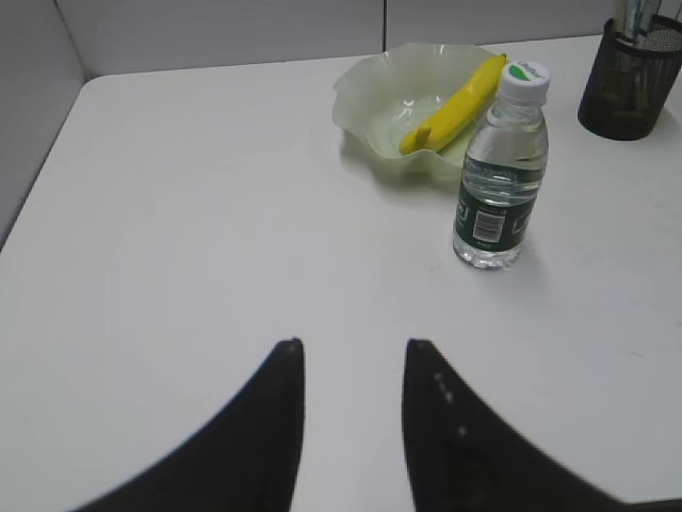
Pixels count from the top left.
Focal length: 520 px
Query: which way to nudge the arm for the bottle, left or right
Result: right
Query: how far forward must the claw go to be level with the bottle
Result: 0.259 meters
